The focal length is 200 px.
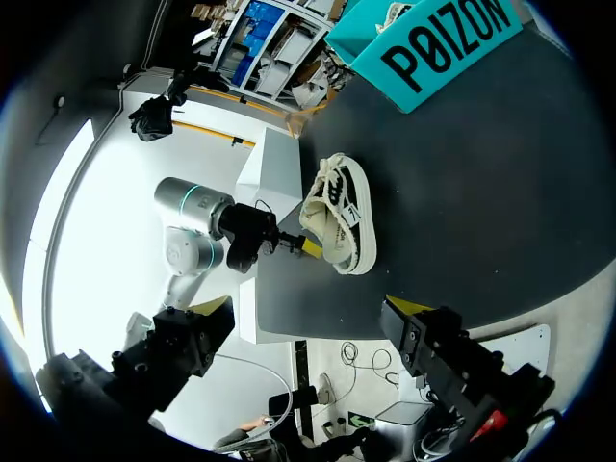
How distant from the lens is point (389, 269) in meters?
0.310

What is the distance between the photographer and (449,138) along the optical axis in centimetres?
24.0

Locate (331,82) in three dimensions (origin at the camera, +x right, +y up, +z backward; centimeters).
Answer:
(21.0, 136.6, -152.3)

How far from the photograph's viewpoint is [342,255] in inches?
13.41

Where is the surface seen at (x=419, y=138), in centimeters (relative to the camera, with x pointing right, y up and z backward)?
(19.2, 15.9, -29.1)

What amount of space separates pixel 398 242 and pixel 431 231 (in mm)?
61

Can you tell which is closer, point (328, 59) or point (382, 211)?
point (382, 211)

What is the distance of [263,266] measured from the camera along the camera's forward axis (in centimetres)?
79.0

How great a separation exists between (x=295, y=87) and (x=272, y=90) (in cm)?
34.8

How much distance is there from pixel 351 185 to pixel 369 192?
3.5 centimetres

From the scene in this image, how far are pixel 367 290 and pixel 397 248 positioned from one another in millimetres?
94

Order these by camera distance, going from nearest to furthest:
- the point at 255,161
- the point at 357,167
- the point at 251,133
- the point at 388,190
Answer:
the point at 388,190, the point at 357,167, the point at 255,161, the point at 251,133

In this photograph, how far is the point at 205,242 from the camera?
0.389 metres

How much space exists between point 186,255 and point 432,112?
0.533 m

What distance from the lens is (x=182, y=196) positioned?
33.7 centimetres

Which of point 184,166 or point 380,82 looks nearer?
point 380,82

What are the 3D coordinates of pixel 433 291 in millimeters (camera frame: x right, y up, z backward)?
(174, -87, -235)

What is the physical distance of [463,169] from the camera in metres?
0.219

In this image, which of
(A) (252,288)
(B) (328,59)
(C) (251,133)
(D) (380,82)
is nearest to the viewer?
(D) (380,82)

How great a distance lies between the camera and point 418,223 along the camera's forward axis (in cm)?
27.9

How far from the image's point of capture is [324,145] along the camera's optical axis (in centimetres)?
55.9

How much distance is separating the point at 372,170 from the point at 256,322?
1.131 m

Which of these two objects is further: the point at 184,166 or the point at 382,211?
the point at 184,166
